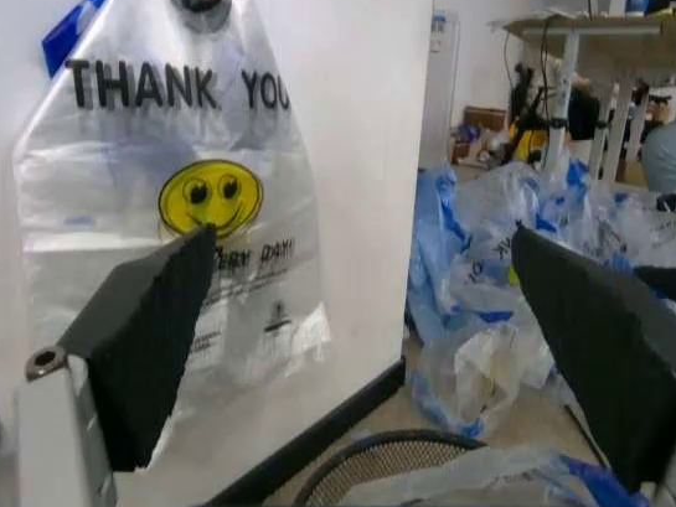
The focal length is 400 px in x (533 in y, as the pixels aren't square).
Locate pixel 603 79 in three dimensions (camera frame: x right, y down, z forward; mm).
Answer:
(1473, -724, 2247)

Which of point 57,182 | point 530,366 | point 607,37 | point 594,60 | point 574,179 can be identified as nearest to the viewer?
point 57,182

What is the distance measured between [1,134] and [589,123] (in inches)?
111.80

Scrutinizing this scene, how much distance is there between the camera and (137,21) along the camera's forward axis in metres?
0.347

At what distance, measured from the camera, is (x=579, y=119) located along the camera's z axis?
8.221 feet

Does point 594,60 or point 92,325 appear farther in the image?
point 594,60

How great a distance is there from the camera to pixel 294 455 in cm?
66.2

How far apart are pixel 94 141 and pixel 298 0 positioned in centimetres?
28.7

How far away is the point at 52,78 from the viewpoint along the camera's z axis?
1.058 feet

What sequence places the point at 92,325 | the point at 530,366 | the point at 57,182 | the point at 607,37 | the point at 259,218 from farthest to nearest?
1. the point at 607,37
2. the point at 530,366
3. the point at 259,218
4. the point at 57,182
5. the point at 92,325

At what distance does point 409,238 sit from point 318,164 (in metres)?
0.317

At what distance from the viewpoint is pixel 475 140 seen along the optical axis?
12.777 ft

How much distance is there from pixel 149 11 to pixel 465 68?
12.064 ft

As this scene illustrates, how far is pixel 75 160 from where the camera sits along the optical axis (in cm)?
33.4

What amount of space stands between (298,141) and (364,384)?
437mm

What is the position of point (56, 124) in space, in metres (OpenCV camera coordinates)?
(-0.234, -0.080, 0.325)

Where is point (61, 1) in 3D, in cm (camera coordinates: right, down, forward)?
(-23.0, -15.7, 32.3)

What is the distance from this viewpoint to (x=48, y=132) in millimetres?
323

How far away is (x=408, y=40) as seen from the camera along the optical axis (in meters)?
0.709

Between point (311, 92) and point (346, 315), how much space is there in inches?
11.80

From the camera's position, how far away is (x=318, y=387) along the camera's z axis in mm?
685

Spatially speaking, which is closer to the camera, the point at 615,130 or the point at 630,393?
the point at 630,393

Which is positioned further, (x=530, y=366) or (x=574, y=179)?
(x=574, y=179)
